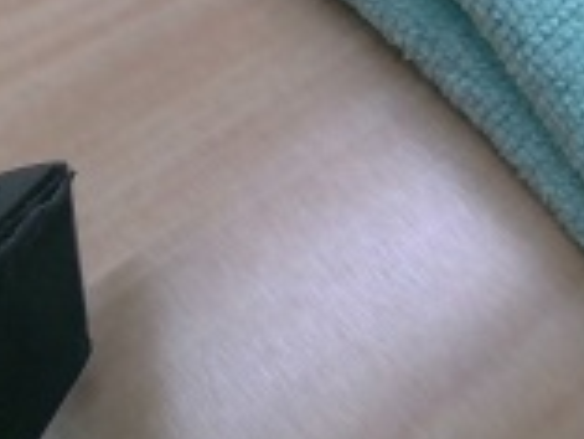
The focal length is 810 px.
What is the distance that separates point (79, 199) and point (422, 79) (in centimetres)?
5.3

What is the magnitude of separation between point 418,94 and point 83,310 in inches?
2.21

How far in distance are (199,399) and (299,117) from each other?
0.043 m

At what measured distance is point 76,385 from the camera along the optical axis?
0.106 metres

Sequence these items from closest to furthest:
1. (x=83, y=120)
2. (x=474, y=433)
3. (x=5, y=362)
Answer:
(x=5, y=362) < (x=474, y=433) < (x=83, y=120)

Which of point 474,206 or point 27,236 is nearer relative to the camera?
point 27,236

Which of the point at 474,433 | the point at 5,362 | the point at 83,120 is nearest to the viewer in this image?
the point at 5,362

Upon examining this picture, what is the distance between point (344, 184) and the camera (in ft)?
0.374

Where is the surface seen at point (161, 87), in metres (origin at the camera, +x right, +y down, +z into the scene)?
(-0.019, -0.020, 0.123)

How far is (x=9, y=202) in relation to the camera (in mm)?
85

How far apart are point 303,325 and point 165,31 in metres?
0.052

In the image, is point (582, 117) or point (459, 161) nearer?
point (582, 117)

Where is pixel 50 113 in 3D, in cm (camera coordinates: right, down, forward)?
(-3.6, -1.6, 12.2)

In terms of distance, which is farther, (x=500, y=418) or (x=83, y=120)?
(x=83, y=120)

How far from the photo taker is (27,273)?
0.083 m

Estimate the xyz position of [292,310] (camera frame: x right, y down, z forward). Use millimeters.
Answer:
(0, 12, 107)

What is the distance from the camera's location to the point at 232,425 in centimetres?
10.2

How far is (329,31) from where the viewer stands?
0.124 meters

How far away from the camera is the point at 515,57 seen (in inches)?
3.79

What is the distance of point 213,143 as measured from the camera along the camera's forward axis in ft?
0.388

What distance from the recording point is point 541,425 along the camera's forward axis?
99 mm

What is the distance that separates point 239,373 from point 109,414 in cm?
1.7
